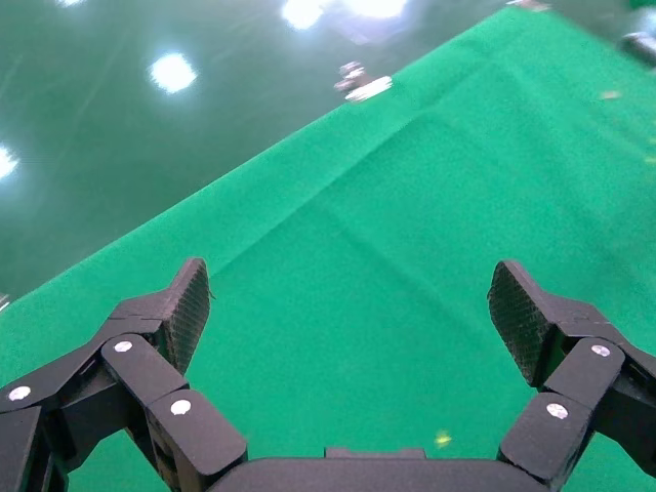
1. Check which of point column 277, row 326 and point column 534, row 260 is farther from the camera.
Point column 534, row 260.
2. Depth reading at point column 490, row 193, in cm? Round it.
61 cm.
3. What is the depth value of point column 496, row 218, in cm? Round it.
59 cm.
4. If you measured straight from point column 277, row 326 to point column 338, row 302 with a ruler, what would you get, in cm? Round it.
7 cm.
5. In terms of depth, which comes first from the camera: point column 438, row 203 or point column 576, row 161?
Point column 438, row 203.
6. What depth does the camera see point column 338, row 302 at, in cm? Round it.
48 cm.
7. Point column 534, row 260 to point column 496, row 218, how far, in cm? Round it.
7 cm.
